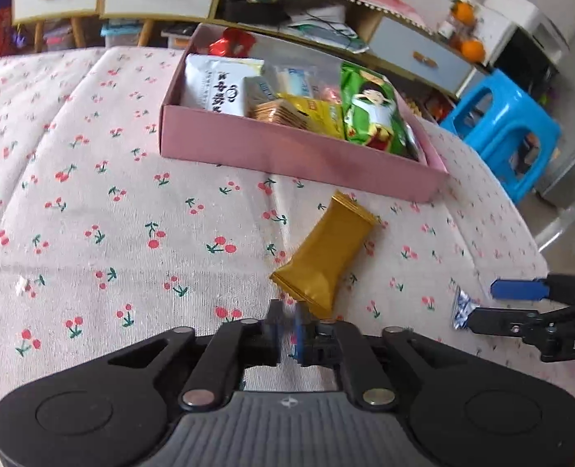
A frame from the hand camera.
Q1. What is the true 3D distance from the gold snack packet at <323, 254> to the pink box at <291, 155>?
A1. 7.8 cm

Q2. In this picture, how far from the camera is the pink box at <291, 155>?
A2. 21.8 cm

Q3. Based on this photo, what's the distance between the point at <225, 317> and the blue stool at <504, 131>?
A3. 98.8 cm

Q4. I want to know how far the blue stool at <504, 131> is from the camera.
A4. 73.7 cm

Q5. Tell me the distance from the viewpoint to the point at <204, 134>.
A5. 19.3 cm

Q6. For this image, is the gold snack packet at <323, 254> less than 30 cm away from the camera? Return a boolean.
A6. True

